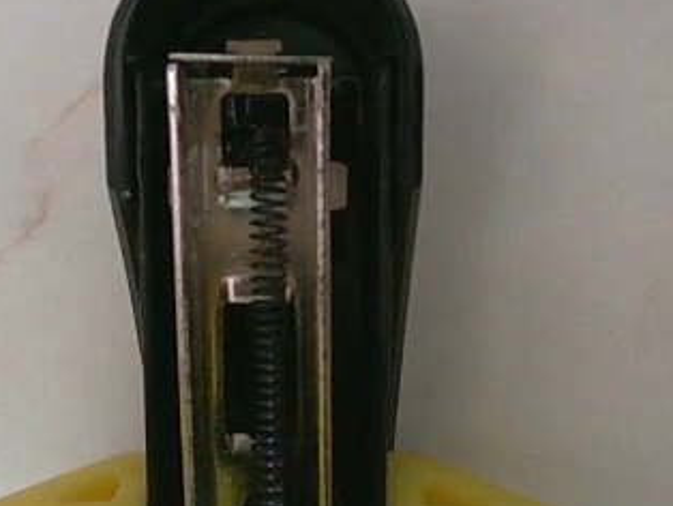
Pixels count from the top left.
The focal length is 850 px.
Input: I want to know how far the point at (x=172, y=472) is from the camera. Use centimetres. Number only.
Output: 7.2
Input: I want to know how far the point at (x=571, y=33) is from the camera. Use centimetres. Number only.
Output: 9.3
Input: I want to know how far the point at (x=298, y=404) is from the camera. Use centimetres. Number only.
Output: 7.1
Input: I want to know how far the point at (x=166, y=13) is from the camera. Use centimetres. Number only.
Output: 6.9
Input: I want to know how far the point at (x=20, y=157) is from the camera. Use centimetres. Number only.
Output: 10.0
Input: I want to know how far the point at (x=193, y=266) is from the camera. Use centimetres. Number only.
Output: 7.0
